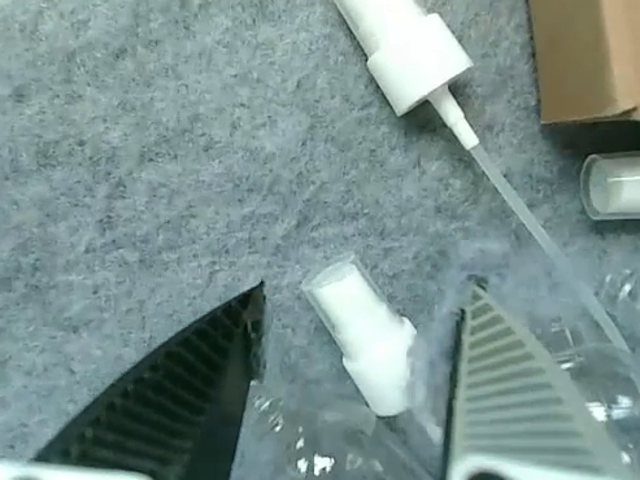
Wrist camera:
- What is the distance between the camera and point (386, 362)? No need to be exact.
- 6in from the camera.
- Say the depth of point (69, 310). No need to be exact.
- Maybe 7in.
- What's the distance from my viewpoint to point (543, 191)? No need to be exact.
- That's 7in.
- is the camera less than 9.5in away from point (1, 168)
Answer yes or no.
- yes
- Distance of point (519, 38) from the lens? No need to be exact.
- The depth is 6in.
